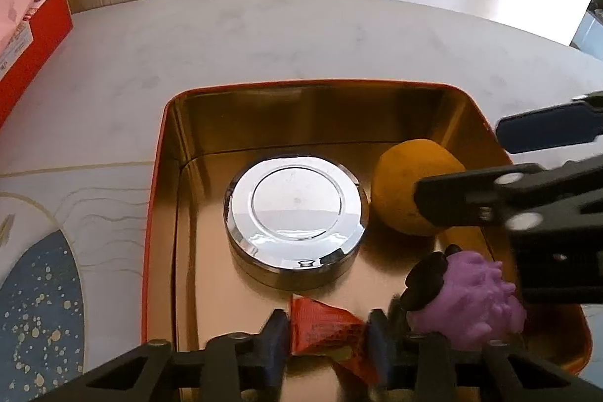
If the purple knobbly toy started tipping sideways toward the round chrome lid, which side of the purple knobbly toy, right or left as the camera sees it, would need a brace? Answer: left
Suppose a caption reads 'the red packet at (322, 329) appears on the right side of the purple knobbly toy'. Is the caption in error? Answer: yes
